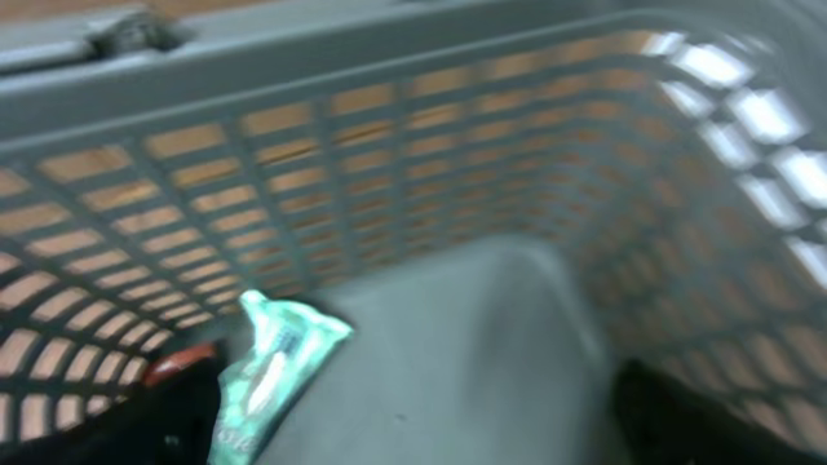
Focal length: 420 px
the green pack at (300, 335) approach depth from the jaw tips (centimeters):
16.9
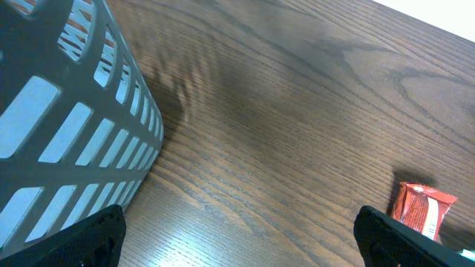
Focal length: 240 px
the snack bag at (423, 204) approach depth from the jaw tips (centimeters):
11.8
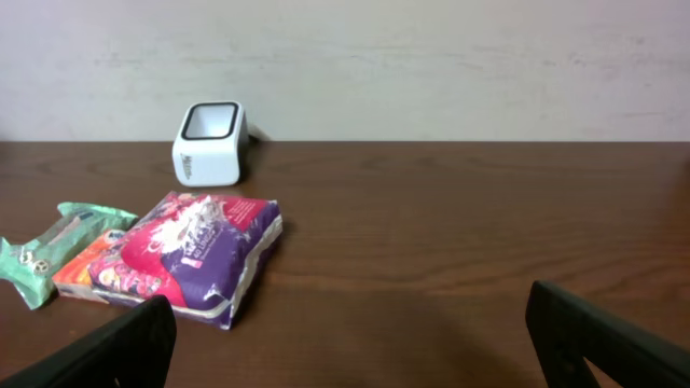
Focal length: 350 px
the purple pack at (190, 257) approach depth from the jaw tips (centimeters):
15.9
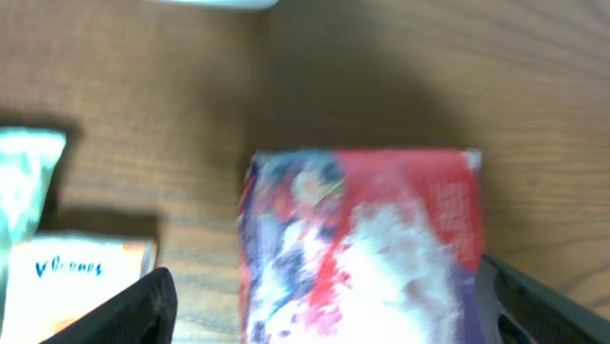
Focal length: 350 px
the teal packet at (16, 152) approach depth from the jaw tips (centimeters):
6.7
